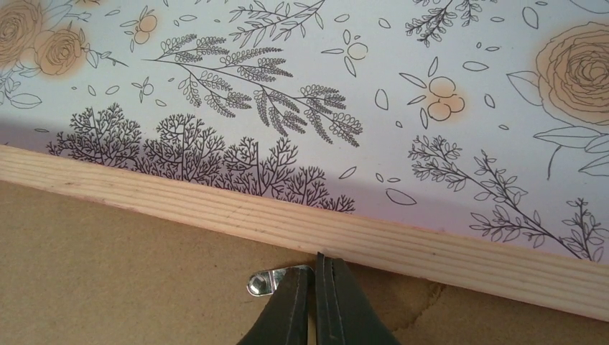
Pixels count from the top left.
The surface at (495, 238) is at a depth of 10 centimeters.
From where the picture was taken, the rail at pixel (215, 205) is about 11 centimeters away.
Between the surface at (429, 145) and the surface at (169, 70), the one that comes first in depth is the surface at (429, 145).
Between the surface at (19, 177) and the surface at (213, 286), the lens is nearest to the surface at (213, 286).
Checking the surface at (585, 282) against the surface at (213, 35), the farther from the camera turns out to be the surface at (213, 35).
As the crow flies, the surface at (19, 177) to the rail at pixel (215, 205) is 10 centimeters.
